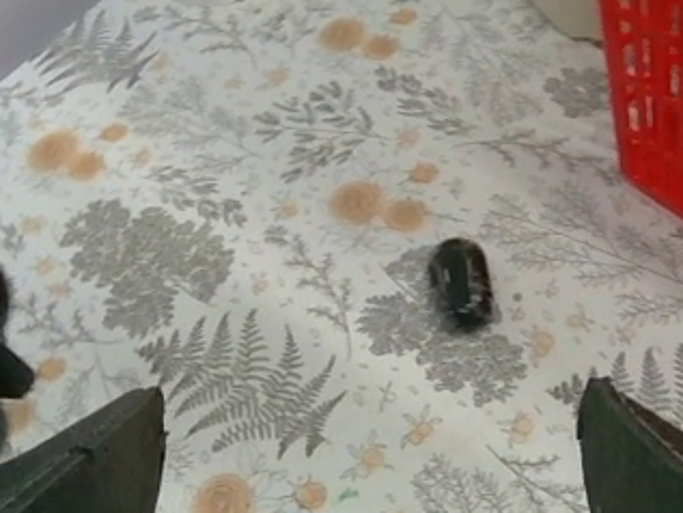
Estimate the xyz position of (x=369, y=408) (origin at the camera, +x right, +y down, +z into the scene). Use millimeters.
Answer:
(18, 98, 539)

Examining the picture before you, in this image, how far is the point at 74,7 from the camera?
2.895 feet

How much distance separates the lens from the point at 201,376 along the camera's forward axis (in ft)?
1.904

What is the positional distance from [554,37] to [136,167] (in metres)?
0.354

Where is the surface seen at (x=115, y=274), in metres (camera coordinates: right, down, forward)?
(-0.170, 0.014, 0.645)

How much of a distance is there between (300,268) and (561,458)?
0.746 ft

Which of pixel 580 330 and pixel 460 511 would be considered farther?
pixel 580 330

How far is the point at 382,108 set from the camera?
2.231 feet

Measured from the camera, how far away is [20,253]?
2.228ft

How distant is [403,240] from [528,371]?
0.445 ft

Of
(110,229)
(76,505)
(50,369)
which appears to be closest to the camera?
(76,505)

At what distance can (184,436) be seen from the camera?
1.828 ft

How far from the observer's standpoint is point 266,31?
761mm

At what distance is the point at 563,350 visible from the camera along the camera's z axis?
20.91 inches

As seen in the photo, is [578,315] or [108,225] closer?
[578,315]

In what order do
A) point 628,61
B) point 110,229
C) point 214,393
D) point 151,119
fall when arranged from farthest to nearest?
point 151,119 → point 110,229 → point 214,393 → point 628,61

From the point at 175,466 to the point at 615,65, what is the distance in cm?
36.8

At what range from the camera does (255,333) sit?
0.589 metres

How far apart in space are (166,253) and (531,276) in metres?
0.272

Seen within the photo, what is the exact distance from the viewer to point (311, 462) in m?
0.528

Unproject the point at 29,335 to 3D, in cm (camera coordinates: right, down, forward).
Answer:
(-23.0, 5.9, 63.3)

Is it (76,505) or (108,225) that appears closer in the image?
(76,505)

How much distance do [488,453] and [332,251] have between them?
18.9 cm
